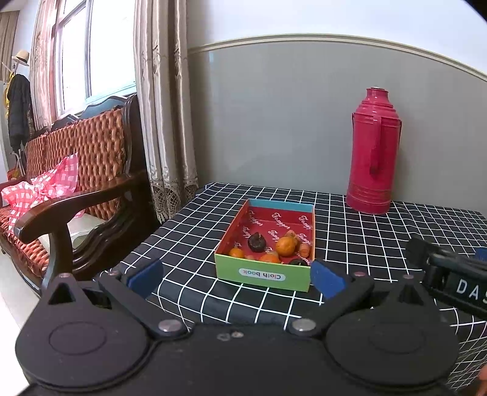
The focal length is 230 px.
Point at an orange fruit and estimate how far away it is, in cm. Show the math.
Pixel: (286, 244)
Opposite edges: (275, 246), (295, 246)
Size in the image = 295 - 275 = 20 px
True size: about 3.9 cm
Depth = focal length * true size / size in the image = 230 * 3.9 / 20 = 44.9 cm
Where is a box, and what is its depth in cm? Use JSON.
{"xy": [271, 219], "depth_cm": 55.5}
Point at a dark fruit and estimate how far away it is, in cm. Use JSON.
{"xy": [257, 244], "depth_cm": 44.4}
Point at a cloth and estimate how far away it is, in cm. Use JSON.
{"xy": [58, 182], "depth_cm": 88.5}
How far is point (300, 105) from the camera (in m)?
0.658
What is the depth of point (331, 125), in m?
0.647
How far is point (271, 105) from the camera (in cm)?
69.2
